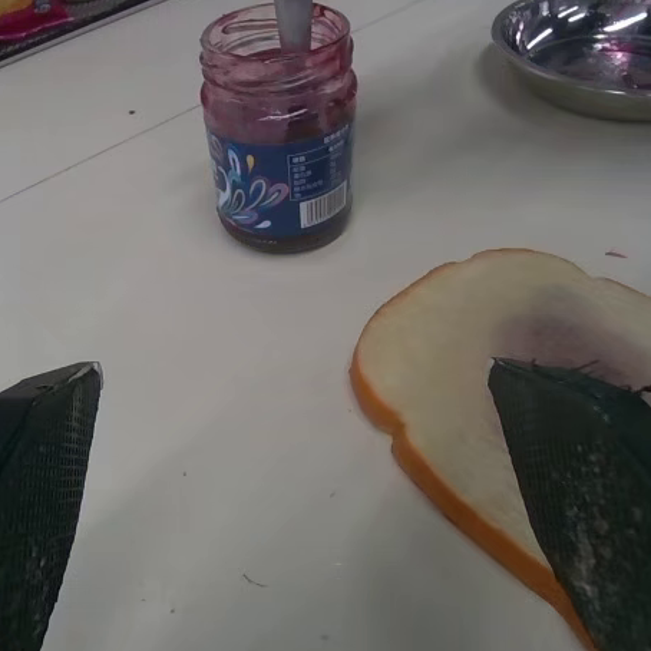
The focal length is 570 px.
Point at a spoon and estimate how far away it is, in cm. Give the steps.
Location: (293, 12)
Edges: (276, 18), (312, 15)
Span in pixels = sqrt((312 - 276)**2 + (18 - 15)**2) = 36 px
Actual span ~ 1.2 cm
Depth = focal length * actual span / span in pixels = 570 * 1.2 / 36 = 19.0 cm
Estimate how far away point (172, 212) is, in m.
0.26
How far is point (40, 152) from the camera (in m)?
0.31
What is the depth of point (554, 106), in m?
0.29
